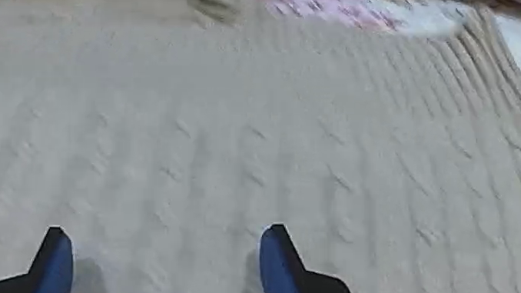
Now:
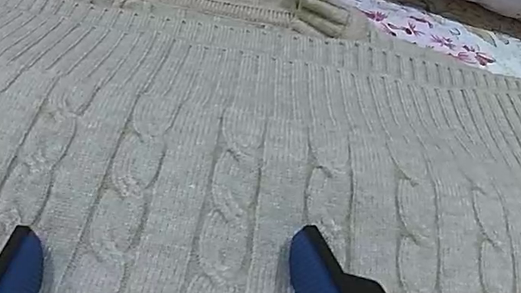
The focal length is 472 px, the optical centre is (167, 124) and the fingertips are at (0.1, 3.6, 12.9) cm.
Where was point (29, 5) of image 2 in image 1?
out of view
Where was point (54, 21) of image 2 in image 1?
[7, 42]
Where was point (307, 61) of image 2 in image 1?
[215, 47]
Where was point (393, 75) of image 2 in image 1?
[294, 50]
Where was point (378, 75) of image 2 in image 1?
[280, 52]
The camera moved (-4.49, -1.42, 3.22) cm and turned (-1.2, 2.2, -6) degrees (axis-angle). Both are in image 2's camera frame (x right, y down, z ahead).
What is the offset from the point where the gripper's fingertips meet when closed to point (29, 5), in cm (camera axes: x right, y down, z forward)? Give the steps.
Match in image 1: out of view, so can't triangulate
Depth ≈ 19.6 cm
Right of the camera ≈ -6.1 cm
Down from the camera ≈ -5.2 cm
Offset = (right, down, depth) - fingertips = (-6.1, -5.2, 19.6) - (0.1, 3.6, 12.9) = (-6.2, -8.8, 6.7) cm
Would closing now pinch that exact spot? no
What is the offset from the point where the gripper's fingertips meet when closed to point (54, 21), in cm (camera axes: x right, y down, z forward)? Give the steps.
Match in image 1: (7, 42)
Lens distortion: too large to triangulate
Depth ≈ 18.5 cm
Right of the camera ≈ -4.6 cm
Down from the camera ≈ -4.2 cm
Offset = (right, down, depth) - fingertips = (-4.6, -4.2, 18.5) - (0.1, 3.6, 12.9) = (-4.7, -7.8, 5.6) cm
Would closing now pinch that exact spot? no
